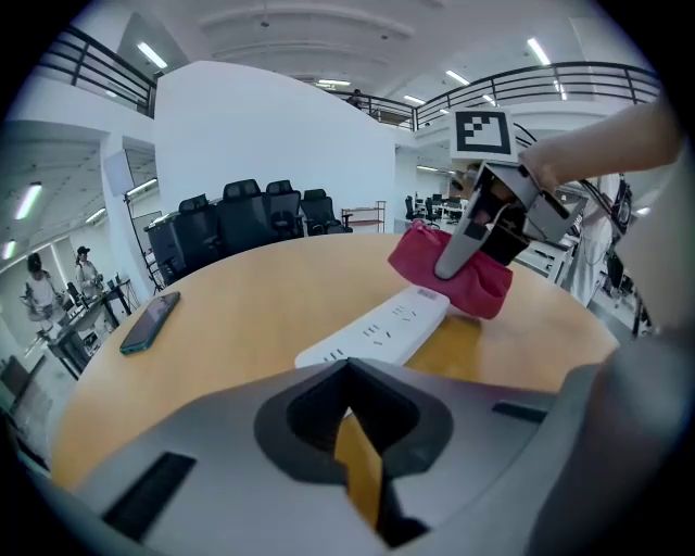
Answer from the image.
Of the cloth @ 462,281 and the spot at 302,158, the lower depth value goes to the cloth @ 462,281.
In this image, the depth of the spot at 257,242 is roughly 155 centimetres.
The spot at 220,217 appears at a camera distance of 132 centimetres.
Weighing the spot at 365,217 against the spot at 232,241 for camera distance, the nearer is the spot at 232,241.
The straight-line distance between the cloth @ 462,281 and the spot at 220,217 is 188 centimetres.
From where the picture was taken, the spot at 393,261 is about 21 centimetres away.
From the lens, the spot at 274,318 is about 22 centimetres away.
